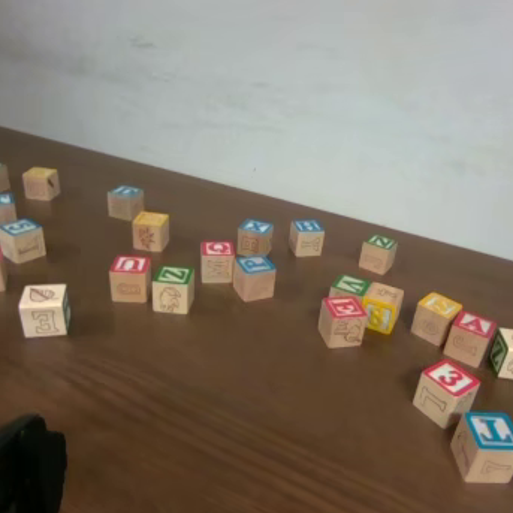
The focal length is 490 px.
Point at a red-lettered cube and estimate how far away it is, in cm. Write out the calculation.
Pixel: (344, 316)
Edge pixels: (343, 296), (343, 346)
Apparent size = 346 - 296 = 50 px
Actual size ~ 4.1 cm
Distance from the camera = focal length * actual size / apparent size = 490 * 4.1 / 50 = 40.2 cm
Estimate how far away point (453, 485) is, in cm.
29.6
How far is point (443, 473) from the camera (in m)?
0.303
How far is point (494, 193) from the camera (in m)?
0.568
